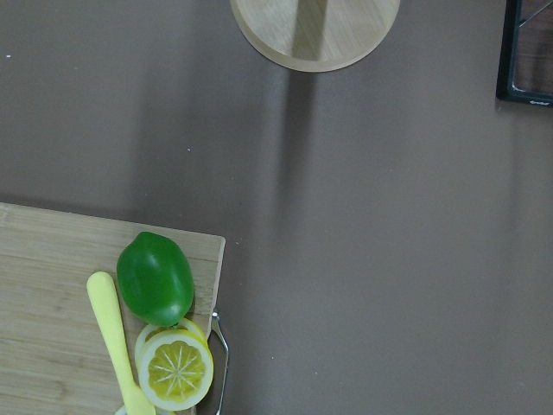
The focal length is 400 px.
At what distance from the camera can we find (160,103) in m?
0.354

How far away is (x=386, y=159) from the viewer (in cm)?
35.1

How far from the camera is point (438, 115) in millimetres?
353

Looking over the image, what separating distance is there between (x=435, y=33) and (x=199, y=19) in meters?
0.212

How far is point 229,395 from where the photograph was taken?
1.112 ft

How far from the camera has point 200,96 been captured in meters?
0.354

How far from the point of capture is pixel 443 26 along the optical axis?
0.357m

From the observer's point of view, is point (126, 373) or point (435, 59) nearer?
point (126, 373)

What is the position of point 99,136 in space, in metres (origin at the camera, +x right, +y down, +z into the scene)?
(-0.157, -0.062, 0.353)

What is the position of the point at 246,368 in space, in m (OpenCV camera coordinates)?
(-0.026, 0.138, 0.341)

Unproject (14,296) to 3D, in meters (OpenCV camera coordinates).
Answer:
(-0.219, 0.075, 0.331)

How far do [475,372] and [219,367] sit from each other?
0.716ft

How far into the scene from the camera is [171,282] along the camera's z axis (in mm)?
288

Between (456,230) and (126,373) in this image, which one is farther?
(456,230)

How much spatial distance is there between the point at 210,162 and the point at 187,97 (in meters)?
0.061

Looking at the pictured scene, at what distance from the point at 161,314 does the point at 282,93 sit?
20.9cm

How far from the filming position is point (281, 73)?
0.355 m

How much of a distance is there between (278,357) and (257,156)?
0.174 metres

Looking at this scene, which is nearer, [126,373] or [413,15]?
[126,373]

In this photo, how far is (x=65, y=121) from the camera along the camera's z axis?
0.353m

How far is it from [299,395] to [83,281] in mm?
205
